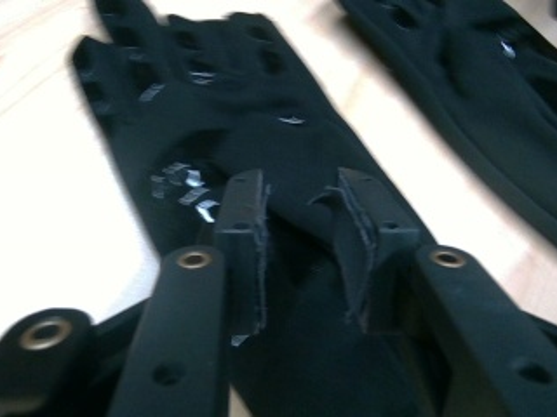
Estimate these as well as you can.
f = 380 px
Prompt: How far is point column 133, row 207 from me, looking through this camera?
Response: Approx. 134 millimetres

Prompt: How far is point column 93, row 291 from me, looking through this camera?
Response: Approx. 129 millimetres

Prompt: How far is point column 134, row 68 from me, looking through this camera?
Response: Approx. 160 millimetres

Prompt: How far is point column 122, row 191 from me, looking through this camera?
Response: Approx. 139 millimetres

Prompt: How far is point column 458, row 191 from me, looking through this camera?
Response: Approx. 166 millimetres

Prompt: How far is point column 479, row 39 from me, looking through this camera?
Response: Approx. 199 millimetres

